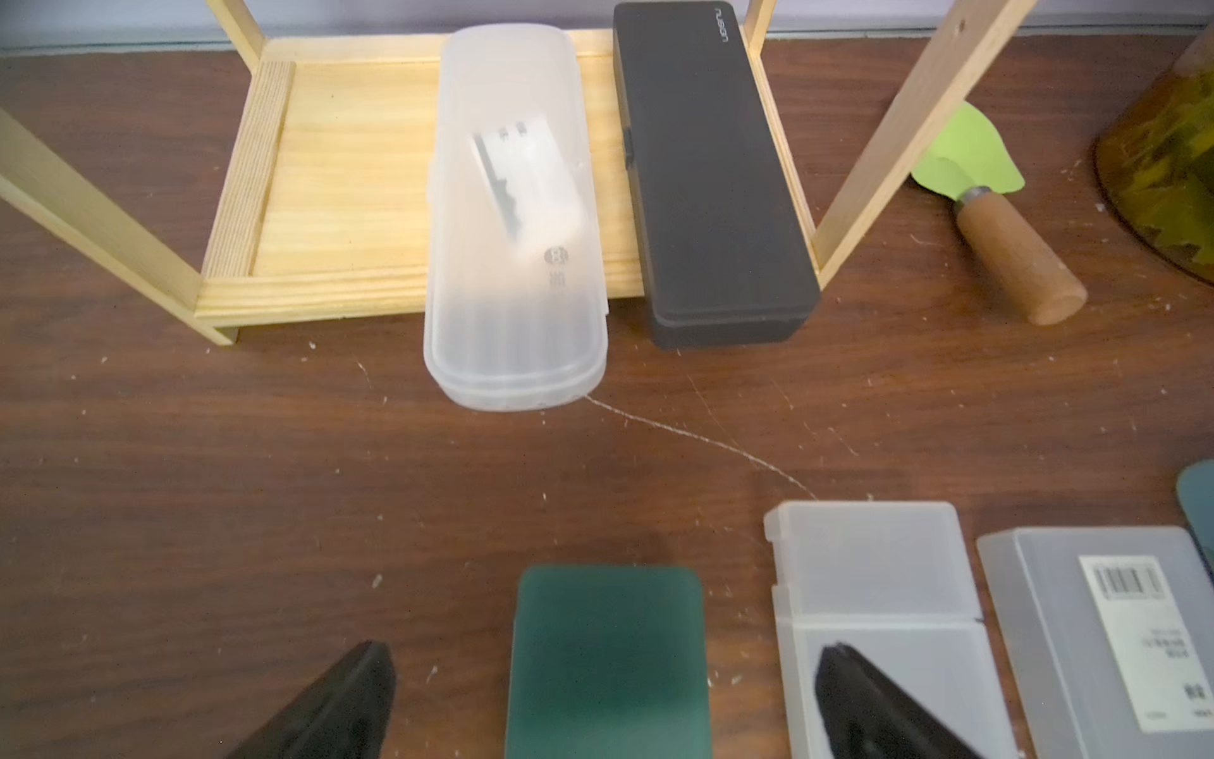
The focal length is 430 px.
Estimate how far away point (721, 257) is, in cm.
18.0
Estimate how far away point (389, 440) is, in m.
0.194
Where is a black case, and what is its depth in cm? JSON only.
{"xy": [727, 267], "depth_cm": 17.8}
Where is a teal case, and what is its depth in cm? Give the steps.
Location: (609, 665)
Opposite edges: (511, 662), (705, 662)
Apparent size = 705 - 511 = 194 px
True size ≈ 6.7 cm
Distance = focal length * true size / apparent size = 430 * 6.7 / 194 = 14.9 cm
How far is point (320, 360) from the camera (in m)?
0.206
